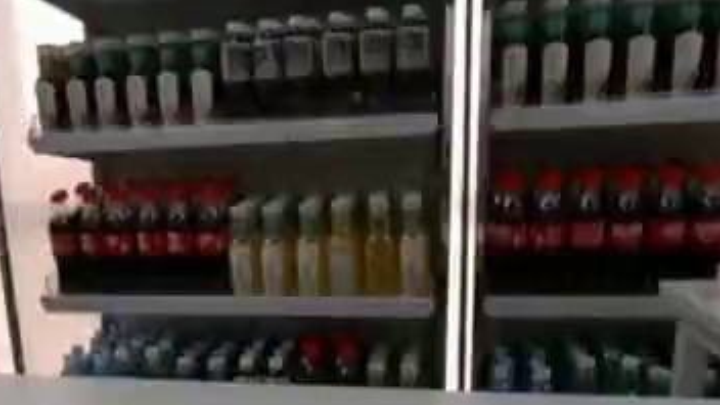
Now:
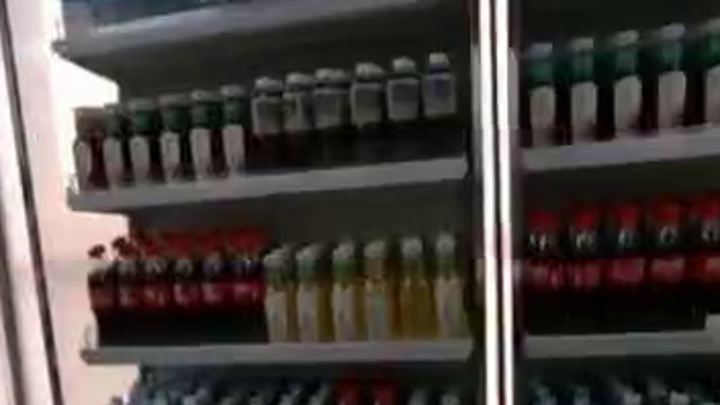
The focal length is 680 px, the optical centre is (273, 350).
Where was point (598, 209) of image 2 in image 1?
[563, 172]
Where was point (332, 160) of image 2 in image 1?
[302, 111]
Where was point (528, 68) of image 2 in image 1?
[502, 26]
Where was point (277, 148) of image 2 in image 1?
[245, 96]
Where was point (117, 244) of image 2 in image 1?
[81, 190]
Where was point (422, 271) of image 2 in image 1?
[388, 227]
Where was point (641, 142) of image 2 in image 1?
[608, 105]
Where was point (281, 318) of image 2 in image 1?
[245, 270]
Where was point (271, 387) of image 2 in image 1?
[234, 340]
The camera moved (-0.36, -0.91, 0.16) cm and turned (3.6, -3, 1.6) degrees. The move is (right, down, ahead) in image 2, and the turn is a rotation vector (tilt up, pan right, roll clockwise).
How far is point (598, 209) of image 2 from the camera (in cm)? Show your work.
In image 1: (563, 172)
Lens distortion: small
Without the rotation = (563, 172) rotated by (-3.6, 3, -1.6) degrees = (597, 205)
Disparity in y = 205 − 209 = -4 px, too small to triangulate
Depth by eye ≈ 130.7 cm
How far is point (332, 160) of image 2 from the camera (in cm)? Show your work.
In image 1: (302, 111)
Lens distortion: small
Without the rotation = (302, 111) rotated by (-3.6, 3, -1.6) degrees = (331, 156)
Disparity in y = 156 − 160 = -4 px, too small to triangulate
Depth by eye ≈ 143.8 cm
